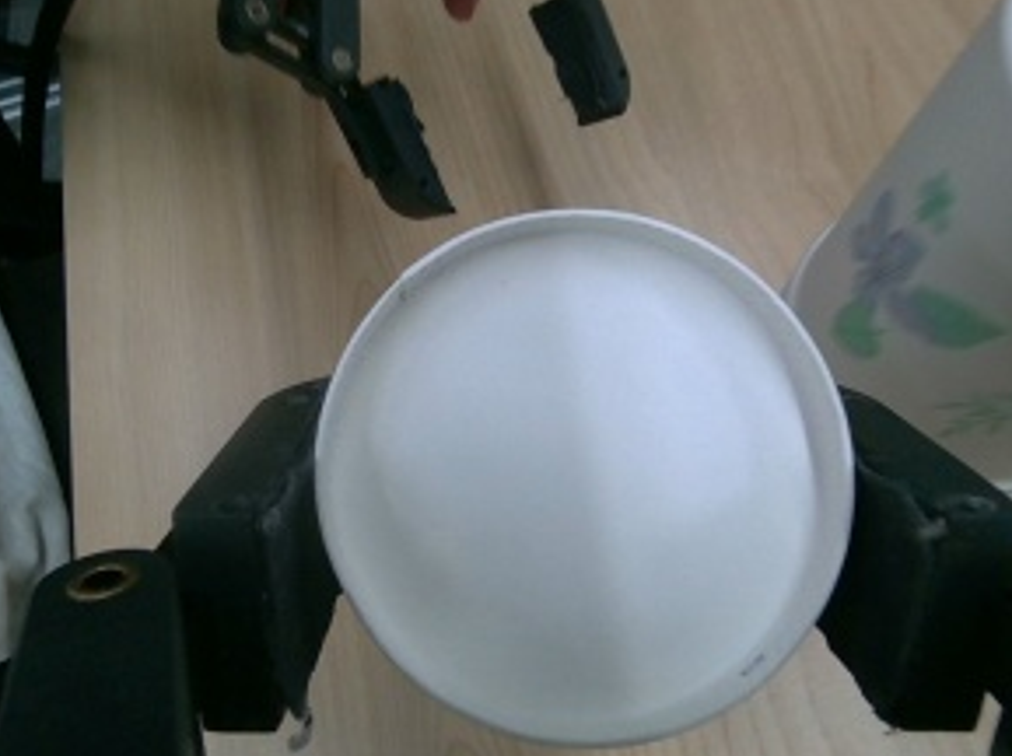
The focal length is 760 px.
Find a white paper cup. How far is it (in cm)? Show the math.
Pixel: (586, 446)
Edges: (316, 477), (849, 477)
Span in pixels = 849 − 316 = 533 px
Real span ≈ 5.4 cm
Depth = focal length × real span / span in pixels = 760 × 5.4 / 533 = 7.7 cm
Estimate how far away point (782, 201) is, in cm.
29.3
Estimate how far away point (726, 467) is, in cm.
7.9
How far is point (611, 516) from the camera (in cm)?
7.9
